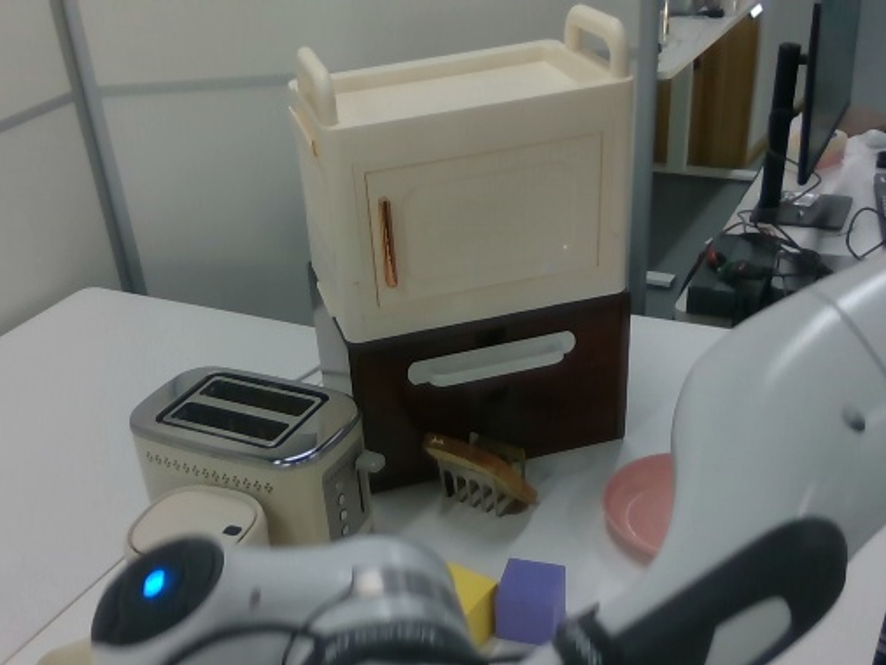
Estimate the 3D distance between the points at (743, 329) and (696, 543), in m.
0.11
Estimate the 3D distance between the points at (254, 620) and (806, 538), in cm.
23.9
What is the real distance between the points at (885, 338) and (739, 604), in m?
0.13
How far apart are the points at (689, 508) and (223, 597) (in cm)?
20.6
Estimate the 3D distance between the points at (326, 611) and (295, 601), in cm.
1.6
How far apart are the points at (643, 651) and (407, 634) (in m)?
0.11
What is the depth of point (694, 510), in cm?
44.3
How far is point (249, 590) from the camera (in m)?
0.48
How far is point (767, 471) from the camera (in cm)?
43.8
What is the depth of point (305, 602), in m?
0.49
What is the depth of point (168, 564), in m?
0.50
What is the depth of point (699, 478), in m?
0.45
